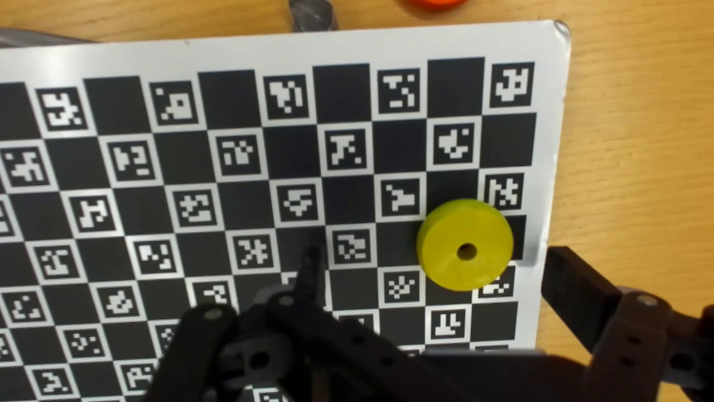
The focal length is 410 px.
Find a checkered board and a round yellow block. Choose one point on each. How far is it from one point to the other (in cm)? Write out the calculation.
Checkered board: at (168, 53), depth ≈ 14.0 cm
Round yellow block: at (454, 226), depth ≈ 15.3 cm
Gap in the image plane ≈ 11.7 cm
Depth gap = 15.3 − 14.0 = 1.3 cm
Straight-line distance = √(gap in the image plane² + depth gap²) = √(11.7² + 1.3²) = 11.8 cm
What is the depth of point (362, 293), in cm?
17.3
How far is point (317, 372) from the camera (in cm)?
9.5
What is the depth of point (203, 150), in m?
0.151
